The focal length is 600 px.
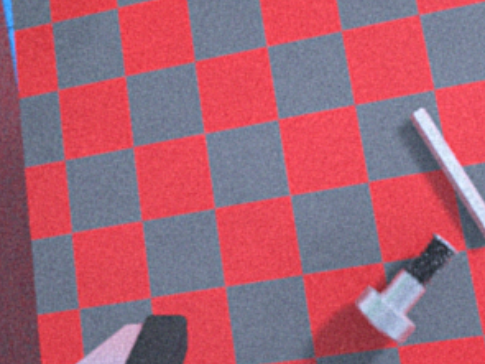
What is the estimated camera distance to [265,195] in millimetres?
205

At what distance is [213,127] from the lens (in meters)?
0.21

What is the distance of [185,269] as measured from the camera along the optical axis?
0.686 ft

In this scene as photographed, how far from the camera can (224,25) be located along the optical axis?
0.21 metres

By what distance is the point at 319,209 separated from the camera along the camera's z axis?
0.20 m

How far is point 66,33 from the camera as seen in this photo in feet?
0.75

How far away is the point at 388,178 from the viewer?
0.643 feet

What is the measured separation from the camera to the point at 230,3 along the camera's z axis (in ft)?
0.71

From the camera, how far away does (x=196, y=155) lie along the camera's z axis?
0.698 feet
